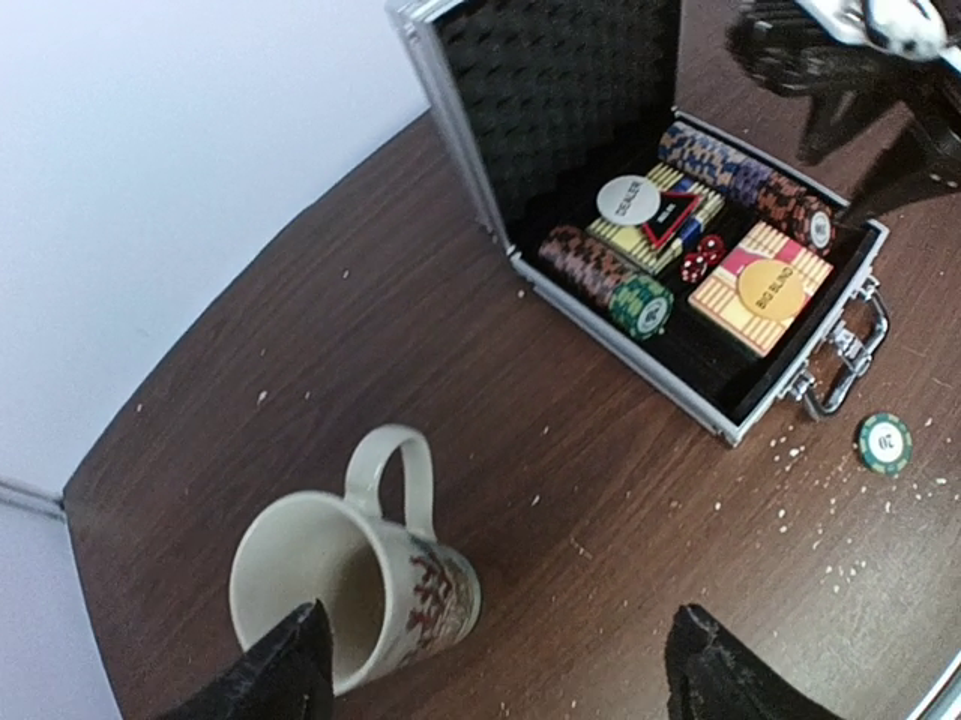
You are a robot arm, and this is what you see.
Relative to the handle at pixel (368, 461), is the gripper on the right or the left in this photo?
right
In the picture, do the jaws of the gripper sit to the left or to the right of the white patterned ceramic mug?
right
